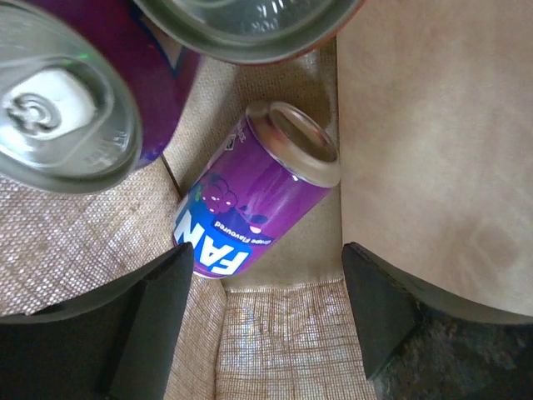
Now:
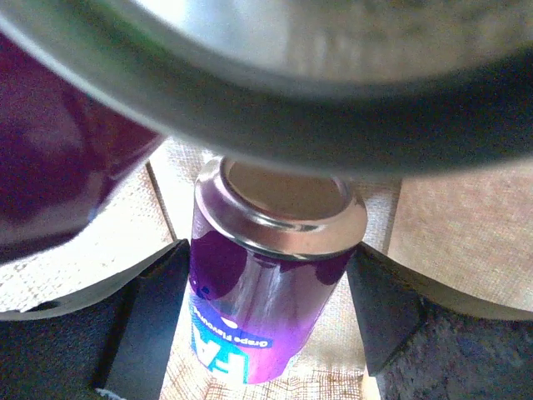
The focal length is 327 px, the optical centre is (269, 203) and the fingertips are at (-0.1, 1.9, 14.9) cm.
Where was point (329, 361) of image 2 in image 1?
[316, 272]
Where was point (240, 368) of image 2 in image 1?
[239, 263]
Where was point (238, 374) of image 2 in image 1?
[234, 267]
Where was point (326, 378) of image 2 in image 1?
[317, 287]
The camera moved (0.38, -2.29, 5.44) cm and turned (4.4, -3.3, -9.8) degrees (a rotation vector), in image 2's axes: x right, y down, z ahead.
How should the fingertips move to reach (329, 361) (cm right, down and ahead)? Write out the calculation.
Match in image 1: (316, 272)
Lens distortion: small
Corrected for the turn = (316, 272) rotated by (-4.4, 3.3, 9.8) degrees = (321, 308)
Shift in y = 308 − 361 = -53 px
Pixels from centre = 308 − 203 = 105 px
Depth = (focal length × move down − pixels from centre × move ahead) ÷ shift = (327 × (-2.29) − 105 × 5.44) ÷ (-53) = (-748.83 − 571.2) ÷ (-53) = -1320.03 ÷ (-53) = 24.9 cm
Right of the camera = (x − centre x) × depth ÷ focal length = (329 − 269) × 24.9 ÷ 327 = 4.6 cm
Down from the camera = (y − centre y) × depth ÷ focal length = (361 − 203) × 24.9 ÷ 327 = 12.0 cm
From the fingertips = (right, down, depth) − fingertips = (4.6, 12.0, 24.9) − (-0.1, 1.9, 14.9) = (4.7, 10.1, 10.0) cm
If I closed now, would that point be between the fingertips? no
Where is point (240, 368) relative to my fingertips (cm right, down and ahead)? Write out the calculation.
Match in image 1: (239, 263)
Lens distortion: small
Corrected for the turn = (239, 263) rotated by (-4.4, 3.3, 9.8) degrees = (245, 284)
Shift in y = 284 − 368 = -84 px
Pixels from centre = 284 − 203 = 81 px
Depth = (focal length × move down − pixels from centre × move ahead) ÷ shift = (327 × (-2.29) − 81 × 5.44) ÷ (-84) = (-748.83 − 440.64) ÷ (-84) = -1189.47 ÷ (-84) = 14.2 cm
Right of the camera = (x − centre x) × depth ÷ focal length = (240 − 269) × 14.2 ÷ 327 = -1.3 cm
Down from the camera = (y − centre y) × depth ÷ focal length = (368 − 203) × 14.2 ÷ 327 = 7.2 cm
From the fingertips = (right, down, depth) − fingertips = (-1.3, 7.2, 14.2) − (-0.1, 1.9, 14.9) = (-1.2, 5.3, -0.7) cm
If I closed now, would that point be between the fingertips? no
